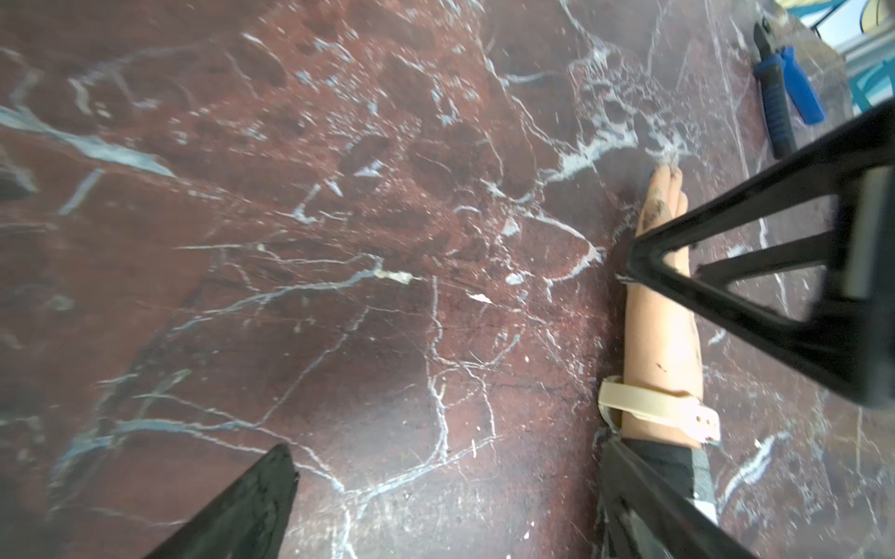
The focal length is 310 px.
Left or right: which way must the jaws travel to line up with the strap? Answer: right
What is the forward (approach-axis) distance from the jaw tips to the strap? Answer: 0.072 m
